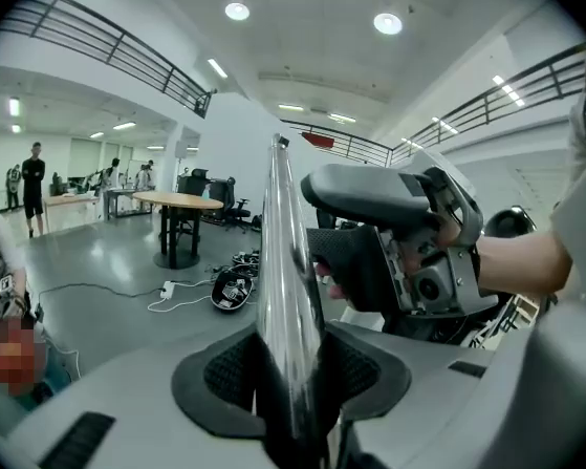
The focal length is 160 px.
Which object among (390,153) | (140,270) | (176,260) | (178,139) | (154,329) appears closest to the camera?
(154,329)

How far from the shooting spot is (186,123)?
3.166 metres

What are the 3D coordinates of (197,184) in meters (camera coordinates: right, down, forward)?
(-1.550, -0.841, 2.320)

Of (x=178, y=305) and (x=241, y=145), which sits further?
(x=241, y=145)

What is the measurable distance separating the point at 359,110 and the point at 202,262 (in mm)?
8031

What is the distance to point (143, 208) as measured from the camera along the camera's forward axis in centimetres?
303.0

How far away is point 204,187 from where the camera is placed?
7.672 feet

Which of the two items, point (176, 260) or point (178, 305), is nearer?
point (178, 305)

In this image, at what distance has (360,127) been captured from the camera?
22.712 ft

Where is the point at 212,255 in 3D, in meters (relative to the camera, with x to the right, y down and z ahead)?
(-1.122, 0.285, 2.052)

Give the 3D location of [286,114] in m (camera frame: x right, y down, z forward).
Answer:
(-0.276, -5.918, 6.882)

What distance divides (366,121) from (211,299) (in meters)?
8.773

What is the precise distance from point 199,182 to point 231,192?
3.597 ft

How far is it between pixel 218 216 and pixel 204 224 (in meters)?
0.362

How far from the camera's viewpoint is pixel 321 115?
6.830 m

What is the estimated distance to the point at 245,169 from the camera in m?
3.777

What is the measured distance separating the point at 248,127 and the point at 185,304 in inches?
163.36

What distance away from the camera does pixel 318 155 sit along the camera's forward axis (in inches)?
145.83

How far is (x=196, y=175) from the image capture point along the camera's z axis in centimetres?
230.5

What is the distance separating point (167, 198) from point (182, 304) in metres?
0.994

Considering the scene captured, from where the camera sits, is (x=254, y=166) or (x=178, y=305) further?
(x=254, y=166)

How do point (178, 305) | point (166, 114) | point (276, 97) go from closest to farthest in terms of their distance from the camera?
point (178, 305) → point (166, 114) → point (276, 97)

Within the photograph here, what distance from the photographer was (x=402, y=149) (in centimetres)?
424.8
